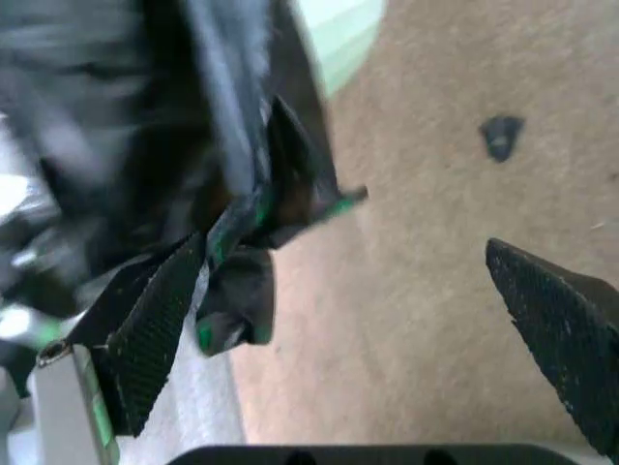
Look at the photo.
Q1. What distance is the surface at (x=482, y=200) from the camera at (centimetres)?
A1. 39.5

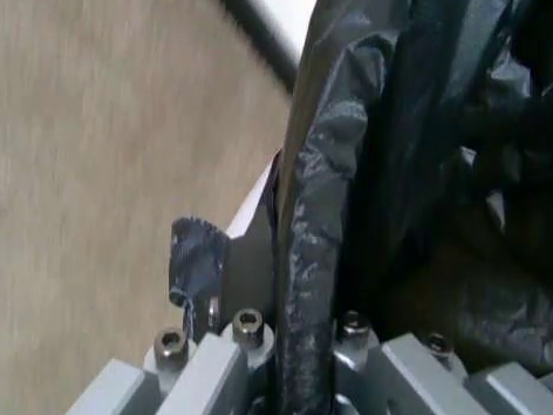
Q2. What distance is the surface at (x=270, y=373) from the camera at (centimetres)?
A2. 9.4

